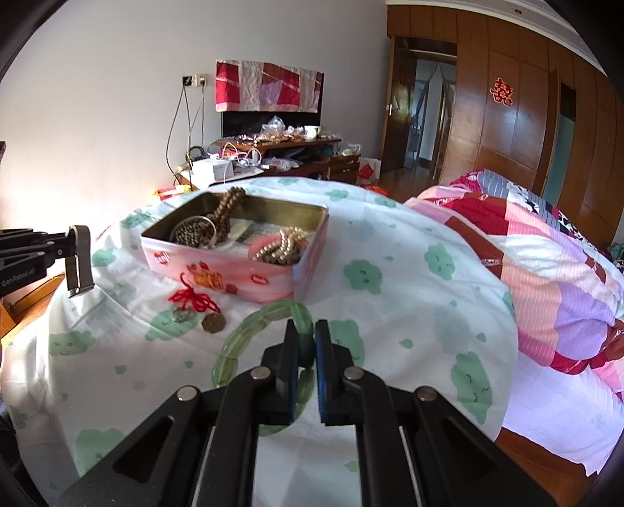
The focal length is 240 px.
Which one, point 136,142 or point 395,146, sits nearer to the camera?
point 136,142

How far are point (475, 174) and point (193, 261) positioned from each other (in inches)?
54.38

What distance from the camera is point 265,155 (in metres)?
1.435

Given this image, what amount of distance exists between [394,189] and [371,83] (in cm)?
135.8

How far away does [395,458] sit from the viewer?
0.038 metres

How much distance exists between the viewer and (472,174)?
0.999 meters

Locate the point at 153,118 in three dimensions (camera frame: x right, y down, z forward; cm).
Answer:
(-92.6, -89.9, 103.6)

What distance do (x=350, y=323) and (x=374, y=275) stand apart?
0.079 m

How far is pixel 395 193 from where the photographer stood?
98.79 inches

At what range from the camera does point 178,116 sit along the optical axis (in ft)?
3.748

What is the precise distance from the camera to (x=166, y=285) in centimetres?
23.6

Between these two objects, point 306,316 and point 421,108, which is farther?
point 421,108

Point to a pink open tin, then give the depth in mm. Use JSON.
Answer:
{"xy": [233, 279], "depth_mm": 218}

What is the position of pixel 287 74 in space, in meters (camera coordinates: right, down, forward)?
(-0.124, -1.397, 1.330)

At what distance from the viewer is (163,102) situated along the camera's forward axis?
102.3cm

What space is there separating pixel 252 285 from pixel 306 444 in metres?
0.143

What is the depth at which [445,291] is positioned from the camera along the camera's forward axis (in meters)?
0.241

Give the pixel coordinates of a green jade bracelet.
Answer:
[249, 332]

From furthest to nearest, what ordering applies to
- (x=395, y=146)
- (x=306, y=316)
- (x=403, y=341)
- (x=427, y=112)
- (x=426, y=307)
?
(x=427, y=112) > (x=395, y=146) > (x=426, y=307) > (x=403, y=341) > (x=306, y=316)
